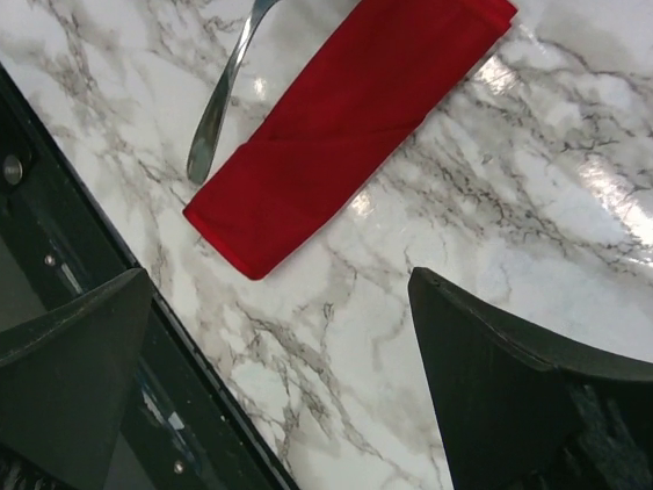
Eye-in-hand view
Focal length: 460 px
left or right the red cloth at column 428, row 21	right
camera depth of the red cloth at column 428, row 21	26 centimetres
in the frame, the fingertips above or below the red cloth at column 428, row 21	below
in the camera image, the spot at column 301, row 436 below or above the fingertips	below
